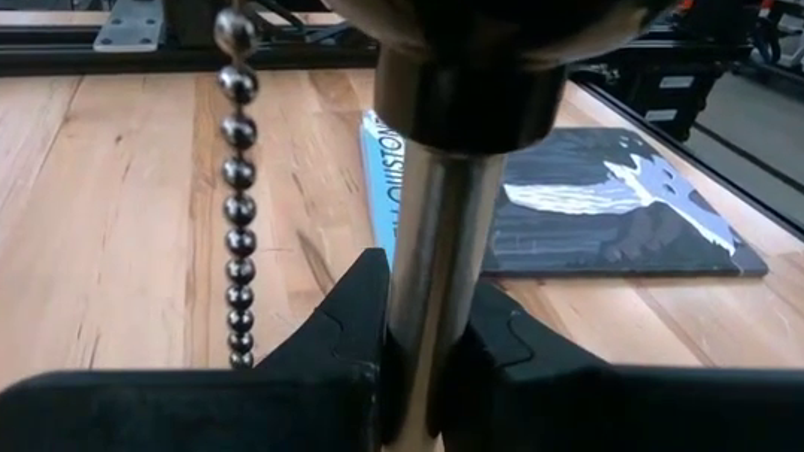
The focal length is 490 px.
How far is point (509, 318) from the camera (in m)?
0.07
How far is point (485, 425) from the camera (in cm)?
6.4
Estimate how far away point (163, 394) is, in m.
0.04
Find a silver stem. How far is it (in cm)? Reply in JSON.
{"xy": [449, 182], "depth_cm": 5.9}
